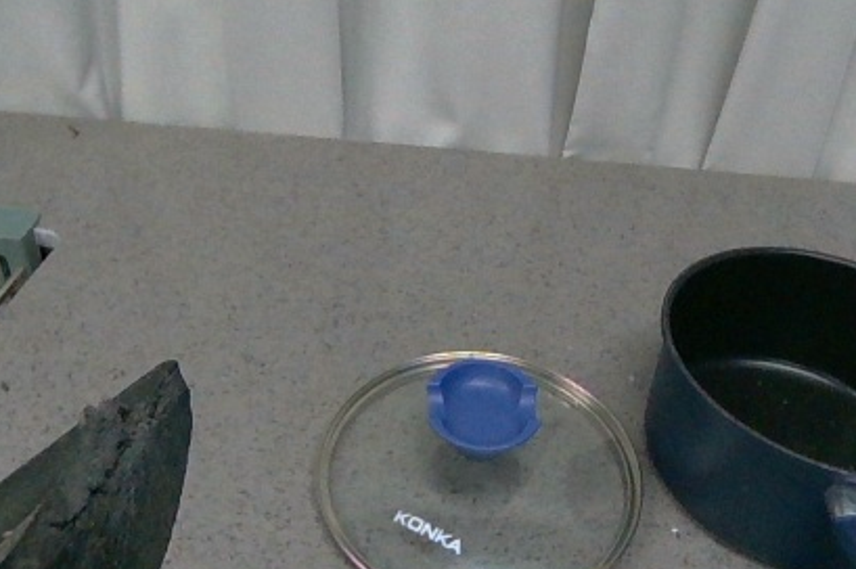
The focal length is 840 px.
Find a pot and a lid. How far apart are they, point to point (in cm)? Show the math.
Pot: at (834, 396), depth ~ 50.2 cm
Lid: at (478, 486), depth ~ 43.5 cm
Gap across the image ~ 21.9 cm
Depth gap = 50.2 - 43.5 = 6.7 cm
Total distance = sqrt(gap across the image**2 + depth gap**2) = sqrt(21.9**2 + 6.7**2) = 22.9 cm
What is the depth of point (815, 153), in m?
0.726
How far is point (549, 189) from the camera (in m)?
0.699
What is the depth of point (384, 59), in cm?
71.7
